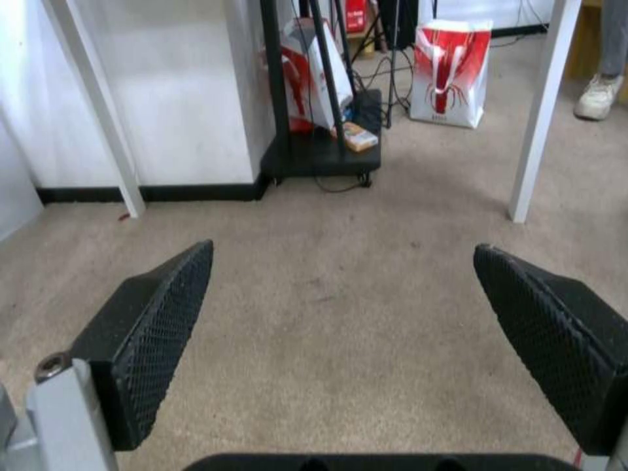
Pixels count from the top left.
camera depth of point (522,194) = 0.822 m
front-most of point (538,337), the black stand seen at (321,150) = point (538,337)
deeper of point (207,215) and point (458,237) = point (207,215)
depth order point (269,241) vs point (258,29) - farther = point (258,29)
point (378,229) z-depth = 0.907 m
